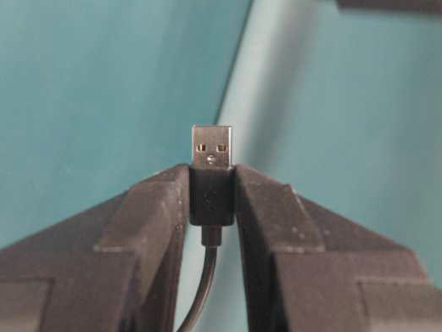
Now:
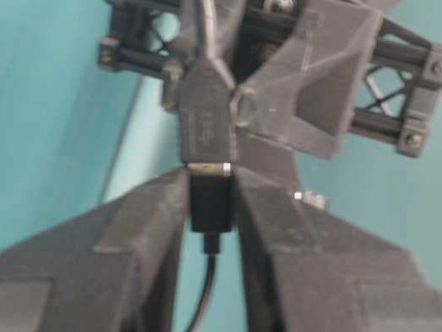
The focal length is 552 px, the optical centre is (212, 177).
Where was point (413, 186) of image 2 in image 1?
out of view
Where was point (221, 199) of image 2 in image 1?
moved
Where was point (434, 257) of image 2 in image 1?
out of view
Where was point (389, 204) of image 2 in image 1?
out of view
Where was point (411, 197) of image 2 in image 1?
out of view
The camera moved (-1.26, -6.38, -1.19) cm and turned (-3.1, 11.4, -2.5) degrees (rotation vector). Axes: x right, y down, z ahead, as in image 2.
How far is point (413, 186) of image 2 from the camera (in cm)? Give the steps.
In image 1: out of view, so can't triangulate
Estimated depth ≈ 57.4 cm
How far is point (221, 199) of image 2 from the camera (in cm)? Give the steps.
In image 1: it moved, so can't triangulate
Estimated depth ≈ 15.7 cm
